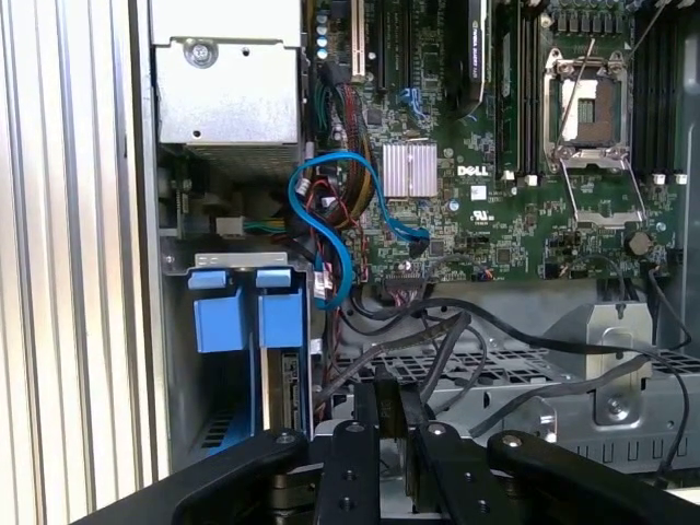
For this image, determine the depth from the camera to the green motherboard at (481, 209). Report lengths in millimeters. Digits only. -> 362
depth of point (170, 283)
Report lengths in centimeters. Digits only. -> 21
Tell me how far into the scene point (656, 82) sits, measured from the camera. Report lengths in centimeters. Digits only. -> 37
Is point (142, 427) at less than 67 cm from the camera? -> Yes.
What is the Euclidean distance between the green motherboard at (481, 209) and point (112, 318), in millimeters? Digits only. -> 317
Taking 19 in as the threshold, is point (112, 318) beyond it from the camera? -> No.
